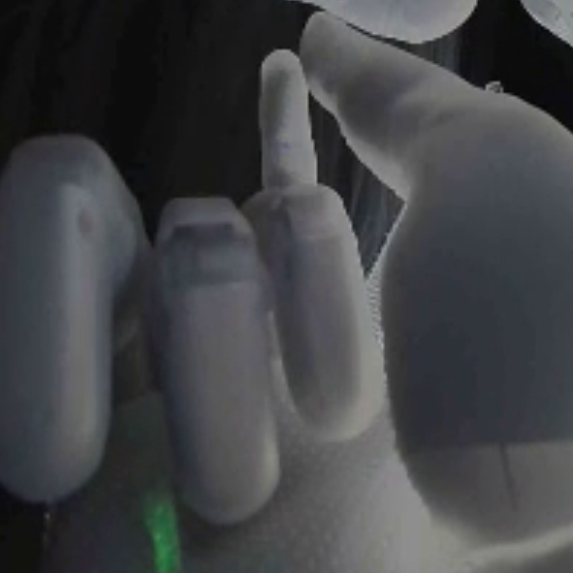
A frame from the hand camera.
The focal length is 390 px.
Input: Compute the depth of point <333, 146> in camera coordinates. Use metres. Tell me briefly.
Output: It's about 1.22 m away.
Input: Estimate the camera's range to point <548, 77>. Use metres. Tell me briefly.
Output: 2.27 m from the camera.
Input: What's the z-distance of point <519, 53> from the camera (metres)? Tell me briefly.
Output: Point <519, 53> sits about 2.33 m away.
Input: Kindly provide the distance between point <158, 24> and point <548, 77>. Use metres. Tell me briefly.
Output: That's roughly 2.89 m.
